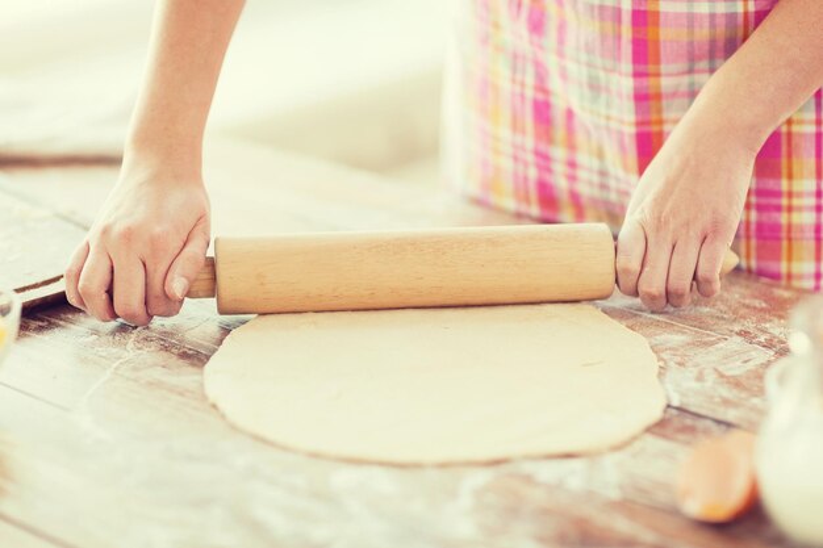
Let's figure out how wide the wooden rolling pin is. [cm] No need to be exact. Around 5 cm
How long is the rolled dough from one end to the other, in cm? No need to be exact. Around 27 cm
From the camera, how far is the rolled dough, in cm? No need to be exact. Around 103 cm
